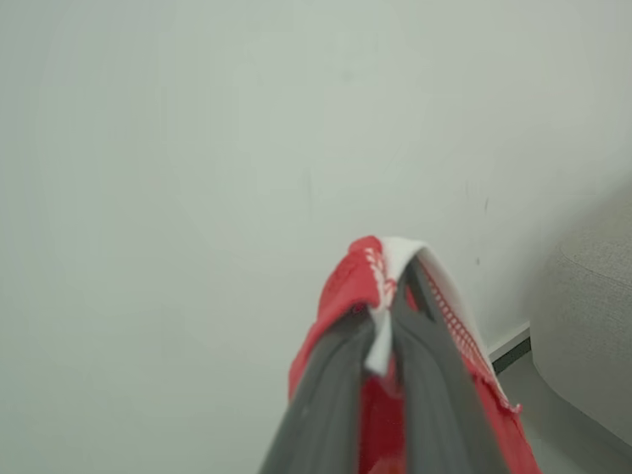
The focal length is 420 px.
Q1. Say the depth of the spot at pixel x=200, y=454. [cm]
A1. 52.7 centimeters

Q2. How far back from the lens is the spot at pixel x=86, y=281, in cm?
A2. 43.0 centimeters

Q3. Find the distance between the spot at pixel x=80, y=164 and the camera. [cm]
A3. 40.2 centimeters

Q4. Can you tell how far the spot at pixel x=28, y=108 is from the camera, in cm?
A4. 37.7 centimeters

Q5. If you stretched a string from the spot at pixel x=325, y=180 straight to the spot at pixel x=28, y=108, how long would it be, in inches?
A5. 11.1 inches

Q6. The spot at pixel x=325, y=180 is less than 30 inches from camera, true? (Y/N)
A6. Y

